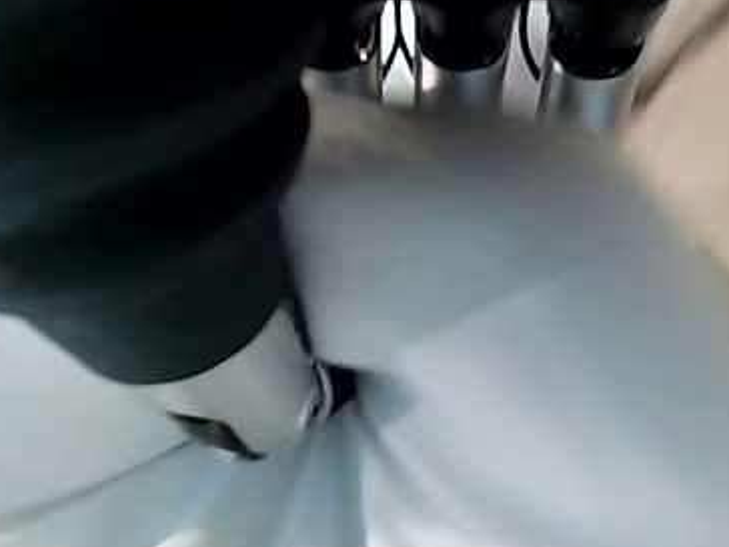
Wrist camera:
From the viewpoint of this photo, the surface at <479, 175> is 10.8 centimeters away.
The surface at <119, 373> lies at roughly 9.4 centimeters from the camera.
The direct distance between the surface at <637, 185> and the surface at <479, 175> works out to 3.2 centimeters.
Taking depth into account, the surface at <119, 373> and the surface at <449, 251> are 5.7 centimeters apart.
